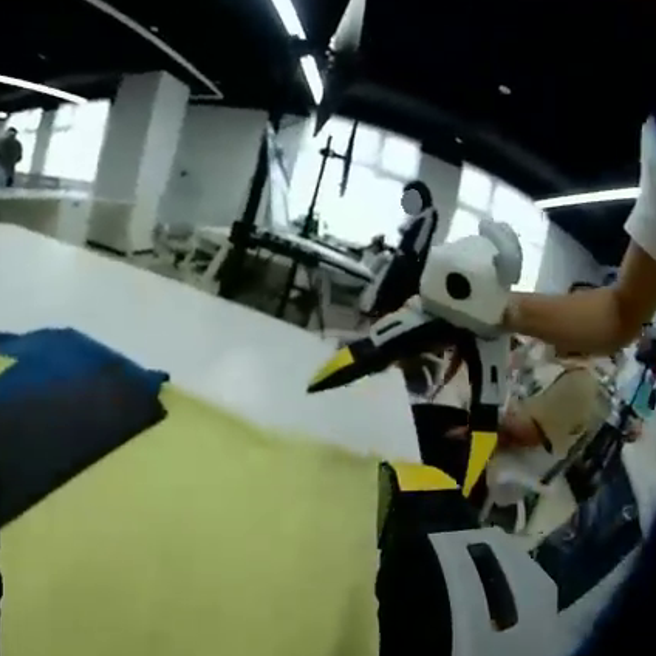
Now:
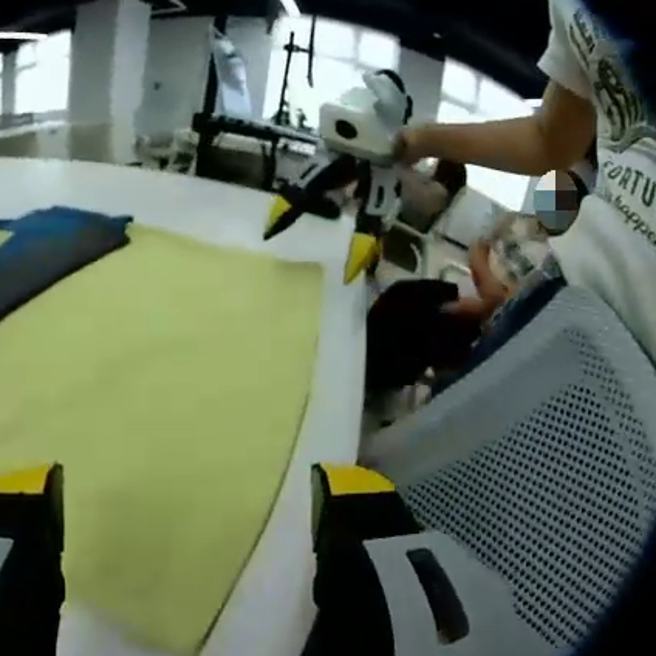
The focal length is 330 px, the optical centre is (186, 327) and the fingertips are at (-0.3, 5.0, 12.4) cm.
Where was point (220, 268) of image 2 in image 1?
[279, 472]
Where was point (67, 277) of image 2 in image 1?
[80, 473]
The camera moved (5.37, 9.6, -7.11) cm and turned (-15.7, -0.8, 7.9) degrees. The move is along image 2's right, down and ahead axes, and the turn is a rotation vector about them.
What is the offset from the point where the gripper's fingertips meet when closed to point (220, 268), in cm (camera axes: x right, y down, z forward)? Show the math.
In image 1: (279, 472)
Lens distortion: too large to triangulate
Depth ≈ 33.1 cm
Right of the camera = (x − centre x) × depth ÷ focal length = (220 − 186) × 33.1 ÷ 330 = 3.4 cm
Down from the camera = (y − centre y) × depth ÷ focal length = (268 − 327) × 33.1 ÷ 330 = -5.9 cm
From the fingertips = (right, down, depth) − fingertips = (3.4, -5.9, 33.1) − (-0.3, 5.0, 12.4) = (3.7, -10.9, 20.7) cm
Between the fingers? no
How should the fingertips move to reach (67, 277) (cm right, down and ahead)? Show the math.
In image 1: (80, 473)
Lens distortion: too large to triangulate
Depth ≈ 29.3 cm
Right of the camera ≈ -11.2 cm
Down from the camera ≈ -4.7 cm
From the fingertips = (right, down, depth) − fingertips = (-11.2, -4.7, 29.3) − (-0.3, 5.0, 12.4) = (-10.9, -9.7, 16.9) cm
Between the fingers? no
